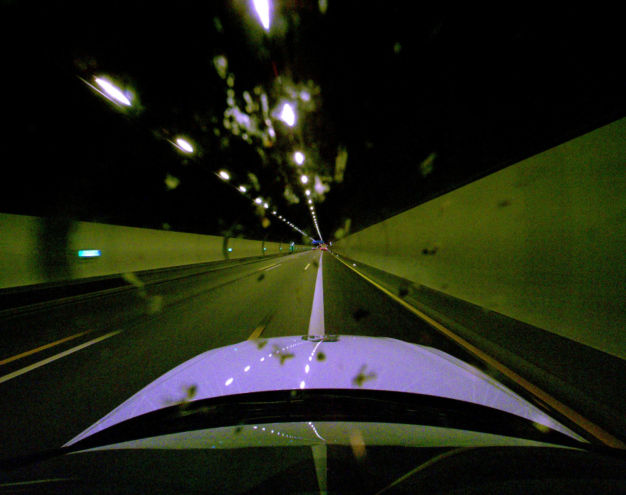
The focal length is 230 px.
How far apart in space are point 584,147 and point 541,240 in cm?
157

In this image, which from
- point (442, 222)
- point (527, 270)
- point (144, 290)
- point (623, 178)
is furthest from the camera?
point (144, 290)

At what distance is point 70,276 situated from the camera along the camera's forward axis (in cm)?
1184

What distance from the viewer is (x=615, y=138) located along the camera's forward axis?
3.04 metres

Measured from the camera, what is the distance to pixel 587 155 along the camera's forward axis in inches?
133

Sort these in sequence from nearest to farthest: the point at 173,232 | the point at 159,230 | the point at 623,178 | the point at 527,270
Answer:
the point at 623,178, the point at 527,270, the point at 159,230, the point at 173,232

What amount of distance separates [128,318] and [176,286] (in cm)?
490

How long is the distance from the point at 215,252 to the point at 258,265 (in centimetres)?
1039

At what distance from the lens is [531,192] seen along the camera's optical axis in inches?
171

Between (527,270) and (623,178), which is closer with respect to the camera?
(623,178)

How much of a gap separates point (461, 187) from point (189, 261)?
23.0 meters

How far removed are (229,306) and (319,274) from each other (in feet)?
24.6

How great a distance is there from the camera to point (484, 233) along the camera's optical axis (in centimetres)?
569

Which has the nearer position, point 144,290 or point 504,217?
point 504,217

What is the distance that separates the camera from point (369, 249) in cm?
1903

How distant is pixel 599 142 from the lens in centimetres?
321

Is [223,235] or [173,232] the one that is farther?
[223,235]

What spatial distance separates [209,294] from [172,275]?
16.8 ft

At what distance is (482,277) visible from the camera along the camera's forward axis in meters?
5.60

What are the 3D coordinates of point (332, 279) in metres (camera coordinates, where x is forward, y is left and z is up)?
(11.05, -0.72, -1.57)

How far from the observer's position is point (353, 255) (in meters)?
27.6

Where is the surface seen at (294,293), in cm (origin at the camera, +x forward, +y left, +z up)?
(798, 79, -159)

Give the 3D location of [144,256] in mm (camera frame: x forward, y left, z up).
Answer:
(17008, 12545, -734)
